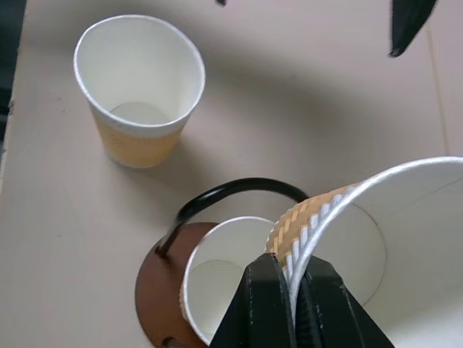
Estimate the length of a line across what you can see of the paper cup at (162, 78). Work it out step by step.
True size ≈ 7.4 cm
Edges: (90, 108), (203, 62)
Apparent size = √((203 - 90)² + (108 - 62)²) = 122 px
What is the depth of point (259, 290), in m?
0.071
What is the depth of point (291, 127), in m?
0.348
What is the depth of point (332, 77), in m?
0.377
